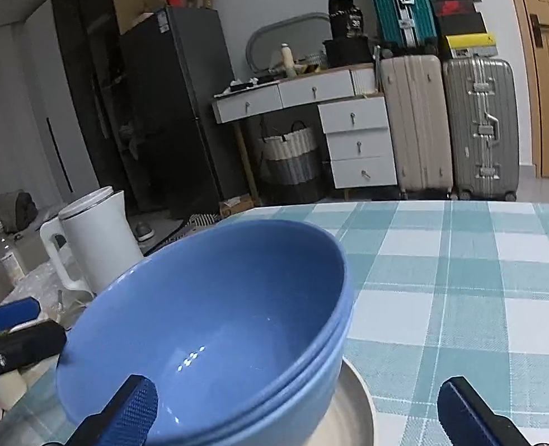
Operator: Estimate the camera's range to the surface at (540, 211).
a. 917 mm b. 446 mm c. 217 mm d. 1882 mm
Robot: b
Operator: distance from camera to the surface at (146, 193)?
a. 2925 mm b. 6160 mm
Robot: a
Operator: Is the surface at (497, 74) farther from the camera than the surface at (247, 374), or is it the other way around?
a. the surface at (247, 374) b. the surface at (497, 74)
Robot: b
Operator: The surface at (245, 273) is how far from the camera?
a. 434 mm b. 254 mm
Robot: b
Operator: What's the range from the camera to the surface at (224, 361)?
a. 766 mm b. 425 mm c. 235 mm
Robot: c
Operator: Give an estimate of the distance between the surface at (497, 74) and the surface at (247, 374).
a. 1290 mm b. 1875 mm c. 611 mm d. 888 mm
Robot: b
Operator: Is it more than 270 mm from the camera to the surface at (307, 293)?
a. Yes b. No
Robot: b
